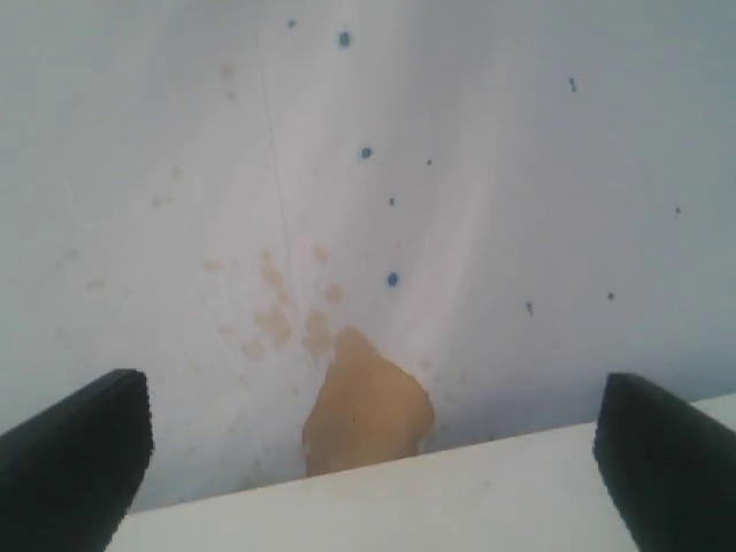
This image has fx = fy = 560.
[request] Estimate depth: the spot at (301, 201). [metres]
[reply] 0.441
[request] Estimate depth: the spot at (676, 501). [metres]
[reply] 0.093
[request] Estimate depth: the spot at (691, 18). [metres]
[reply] 0.439
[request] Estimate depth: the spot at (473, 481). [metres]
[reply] 0.434
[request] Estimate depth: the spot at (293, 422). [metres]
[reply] 0.485
